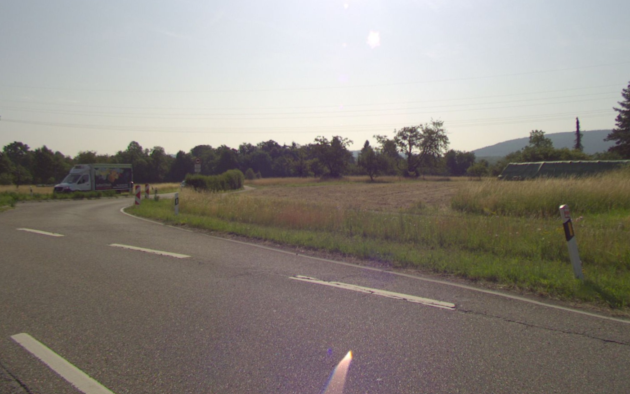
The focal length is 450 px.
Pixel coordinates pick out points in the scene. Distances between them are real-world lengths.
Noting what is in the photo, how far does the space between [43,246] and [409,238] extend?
8.09 metres

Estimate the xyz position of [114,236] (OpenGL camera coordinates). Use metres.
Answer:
(-5.17, -0.98, -11.94)

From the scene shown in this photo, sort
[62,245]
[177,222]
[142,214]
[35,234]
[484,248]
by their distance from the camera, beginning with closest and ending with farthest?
[484,248] → [62,245] → [35,234] → [177,222] → [142,214]

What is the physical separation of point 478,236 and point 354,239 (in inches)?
111

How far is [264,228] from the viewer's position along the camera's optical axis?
45.4 ft

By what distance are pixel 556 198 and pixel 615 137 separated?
76.4m

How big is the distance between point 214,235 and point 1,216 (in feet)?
42.1

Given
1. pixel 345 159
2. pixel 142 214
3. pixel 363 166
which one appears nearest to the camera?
pixel 142 214

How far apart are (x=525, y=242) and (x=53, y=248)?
9852 millimetres

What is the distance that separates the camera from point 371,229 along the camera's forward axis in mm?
11310

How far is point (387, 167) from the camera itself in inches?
2515

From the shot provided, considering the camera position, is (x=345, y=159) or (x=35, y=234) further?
(x=345, y=159)

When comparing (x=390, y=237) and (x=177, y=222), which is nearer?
(x=390, y=237)

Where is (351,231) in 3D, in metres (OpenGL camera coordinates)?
(0.95, -0.85, -11.50)

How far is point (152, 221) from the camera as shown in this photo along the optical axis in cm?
1779

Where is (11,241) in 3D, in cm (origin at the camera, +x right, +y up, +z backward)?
(-729, -102, -1122)

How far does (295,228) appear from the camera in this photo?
13.3 meters

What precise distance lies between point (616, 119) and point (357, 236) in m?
84.7

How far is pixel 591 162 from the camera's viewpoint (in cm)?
6314

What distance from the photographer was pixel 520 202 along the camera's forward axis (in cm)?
1617

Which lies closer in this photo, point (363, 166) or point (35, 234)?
point (35, 234)

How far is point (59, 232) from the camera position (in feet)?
42.6

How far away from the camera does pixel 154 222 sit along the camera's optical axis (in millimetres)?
16773
